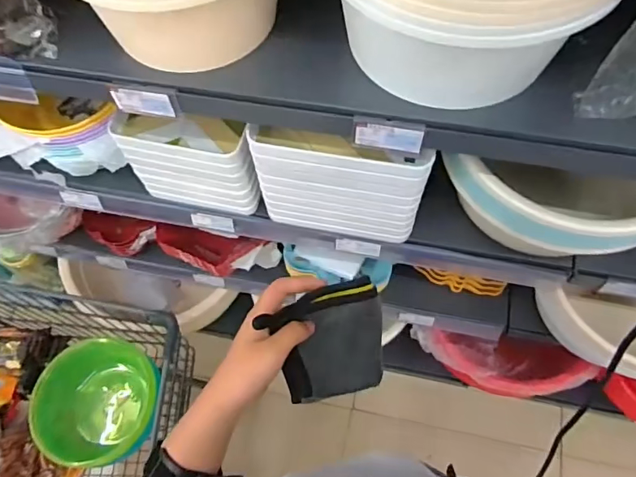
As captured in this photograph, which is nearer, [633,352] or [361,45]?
[361,45]

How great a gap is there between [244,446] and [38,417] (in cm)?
69.4

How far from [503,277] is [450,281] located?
107mm

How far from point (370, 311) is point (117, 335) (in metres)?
0.712

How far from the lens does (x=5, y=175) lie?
3.227 feet

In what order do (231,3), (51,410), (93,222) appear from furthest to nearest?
(93,222) > (51,410) > (231,3)

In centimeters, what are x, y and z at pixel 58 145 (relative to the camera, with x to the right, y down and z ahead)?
(-38.8, -13.7, 73.0)

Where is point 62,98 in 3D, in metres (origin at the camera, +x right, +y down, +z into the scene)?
(-0.434, -0.236, 0.835)

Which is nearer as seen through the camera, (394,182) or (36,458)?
(394,182)

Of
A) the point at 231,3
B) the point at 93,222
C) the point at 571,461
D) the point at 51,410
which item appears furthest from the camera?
the point at 571,461

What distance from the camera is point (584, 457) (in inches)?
50.09

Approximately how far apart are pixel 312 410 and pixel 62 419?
28.69 inches

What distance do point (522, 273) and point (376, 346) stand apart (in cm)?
56.7

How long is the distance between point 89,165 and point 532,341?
0.954 m

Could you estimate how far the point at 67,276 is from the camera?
3.822 feet

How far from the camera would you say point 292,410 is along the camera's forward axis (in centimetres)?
145.3

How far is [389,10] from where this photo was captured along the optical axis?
0.422m

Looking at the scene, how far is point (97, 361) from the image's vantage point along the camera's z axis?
967 millimetres

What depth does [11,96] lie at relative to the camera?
619mm

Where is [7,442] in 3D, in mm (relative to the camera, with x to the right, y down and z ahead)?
(-620, 410, 941)

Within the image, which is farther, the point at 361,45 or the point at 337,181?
the point at 337,181

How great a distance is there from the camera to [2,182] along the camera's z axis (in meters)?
0.992

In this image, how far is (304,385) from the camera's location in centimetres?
41.4
